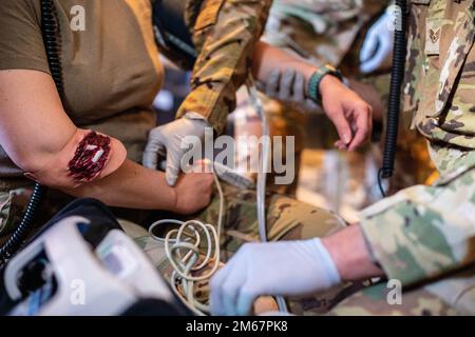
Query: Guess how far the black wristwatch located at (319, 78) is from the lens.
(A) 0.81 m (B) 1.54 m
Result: (B)
